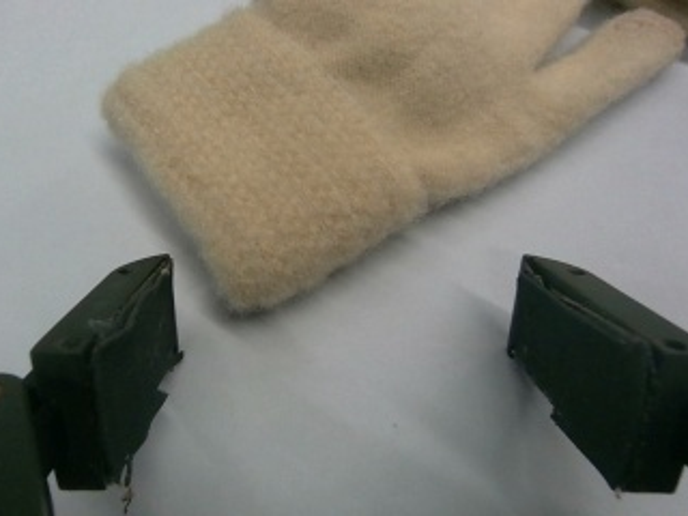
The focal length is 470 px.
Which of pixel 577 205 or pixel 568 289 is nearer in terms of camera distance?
pixel 568 289

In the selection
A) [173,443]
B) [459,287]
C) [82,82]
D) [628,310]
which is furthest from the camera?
[82,82]

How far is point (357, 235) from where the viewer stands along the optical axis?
0.349 ft

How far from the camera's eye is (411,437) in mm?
102

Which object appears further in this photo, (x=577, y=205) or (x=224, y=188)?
(x=577, y=205)

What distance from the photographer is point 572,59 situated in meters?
0.145

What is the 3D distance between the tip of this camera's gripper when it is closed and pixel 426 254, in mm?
25

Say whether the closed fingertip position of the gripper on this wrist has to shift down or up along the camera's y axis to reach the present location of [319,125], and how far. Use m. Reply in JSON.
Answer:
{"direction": "up", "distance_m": 0.038}

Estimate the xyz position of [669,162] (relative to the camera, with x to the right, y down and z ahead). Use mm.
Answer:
(93, -27, 142)

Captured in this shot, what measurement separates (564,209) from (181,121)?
0.104 metres

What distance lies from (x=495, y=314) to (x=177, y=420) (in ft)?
0.257

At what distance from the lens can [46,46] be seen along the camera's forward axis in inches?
5.98

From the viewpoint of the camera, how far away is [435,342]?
0.370 feet

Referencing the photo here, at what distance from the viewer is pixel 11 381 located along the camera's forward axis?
0.059 meters

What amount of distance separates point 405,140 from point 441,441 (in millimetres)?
71

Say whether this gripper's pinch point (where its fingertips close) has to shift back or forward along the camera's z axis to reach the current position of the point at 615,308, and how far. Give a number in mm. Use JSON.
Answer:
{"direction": "back", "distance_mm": 39}

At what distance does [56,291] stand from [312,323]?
6.5cm

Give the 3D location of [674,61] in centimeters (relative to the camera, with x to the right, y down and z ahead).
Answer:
(10.1, -6.1, 15.2)

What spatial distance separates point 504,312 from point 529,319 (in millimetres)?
30

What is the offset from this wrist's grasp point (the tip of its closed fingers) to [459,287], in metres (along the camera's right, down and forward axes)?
(0.029, 0.001, 0.007)

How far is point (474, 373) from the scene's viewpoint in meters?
0.110

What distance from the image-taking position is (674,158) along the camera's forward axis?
5.61 inches

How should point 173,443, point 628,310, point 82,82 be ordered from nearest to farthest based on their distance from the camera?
point 628,310
point 173,443
point 82,82

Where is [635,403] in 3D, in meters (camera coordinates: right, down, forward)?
(0.039, 0.020, 0.066)

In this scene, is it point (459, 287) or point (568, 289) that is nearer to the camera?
point (568, 289)

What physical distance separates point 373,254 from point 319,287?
0.055 ft

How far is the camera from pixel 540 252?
0.413 feet
